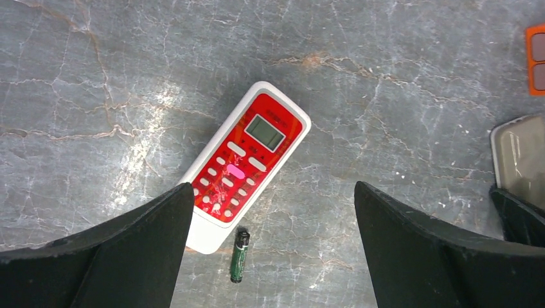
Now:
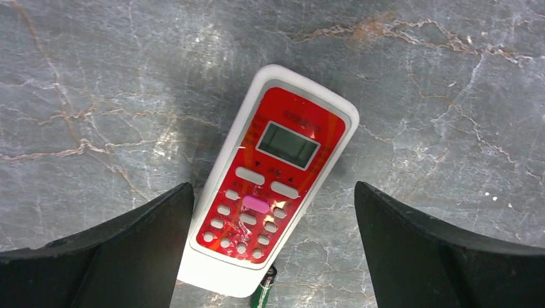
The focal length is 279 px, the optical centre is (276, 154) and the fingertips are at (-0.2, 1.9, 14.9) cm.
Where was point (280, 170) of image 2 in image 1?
[257, 149]
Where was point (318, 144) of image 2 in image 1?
[284, 136]
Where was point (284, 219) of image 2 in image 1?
[253, 187]
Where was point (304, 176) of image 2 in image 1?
[272, 156]
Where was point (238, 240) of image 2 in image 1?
[216, 199]
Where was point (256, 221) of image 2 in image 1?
[233, 184]
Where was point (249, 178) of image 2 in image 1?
[235, 150]
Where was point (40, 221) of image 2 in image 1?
[66, 192]
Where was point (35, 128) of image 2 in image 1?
[82, 115]
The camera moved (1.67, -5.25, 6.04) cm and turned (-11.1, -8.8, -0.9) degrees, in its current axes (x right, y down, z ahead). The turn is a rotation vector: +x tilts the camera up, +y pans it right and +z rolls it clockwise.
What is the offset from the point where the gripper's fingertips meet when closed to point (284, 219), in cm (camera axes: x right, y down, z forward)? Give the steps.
In image 1: (253, 187)
Lens distortion: small
Without the rotation = (253, 187) rotated by (11.1, 8.8, 0.9) degrees = (296, 133)
Parallax in y = 133 - 219 = -86 px
Pixels from centre = 133 - 154 = -21 px
Depth = (focal length · move down - pixels from centre · move ahead) / parallax = (279 · (-5.25) - (-21) · 6.04) / (-86) = (-1464.75 - (-126.84)) / (-86) = -1337.91 / (-86) = 15.6 cm
Right of the camera = (x - centre x) · depth / focal length = (284 - 276) · 15.6 / 279 = 0.4 cm
Down from the camera = (y - centre y) · depth / focal length = (219 - 154) · 15.6 / 279 = 3.6 cm
Offset = (right, down, depth) - fingertips = (0.4, 3.6, 15.6) - (-0.2, 1.9, 14.9) = (0.6, 1.7, 0.7) cm
Is that point where the fingertips would close? maybe
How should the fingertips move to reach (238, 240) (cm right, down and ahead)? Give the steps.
In image 1: (216, 199)
Lens distortion: small
Without the rotation = (216, 199) rotated by (11.1, 8.8, 0.9) degrees = (260, 144)
Parallax in y = 144 - 240 = -96 px
Pixels from centre = 144 - 154 = -10 px
Depth = (focal length · move down - pixels from centre · move ahead) / parallax = (279 · (-5.25) - (-10) · 6.04) / (-96) = (-1464.75 - (-60.4)) / (-96) = -1404.35 / (-96) = 14.6 cm
Right of the camera = (x - centre x) · depth / focal length = (238 - 276) · 14.6 / 279 = -2.0 cm
Down from the camera = (y - centre y) · depth / focal length = (240 - 154) · 14.6 / 279 = 4.5 cm
Offset = (right, down, depth) - fingertips = (-2.0, 4.5, 14.6) - (-0.2, 1.9, 14.9) = (-1.8, 2.6, -0.3) cm
Is that point where the fingertips would close? maybe
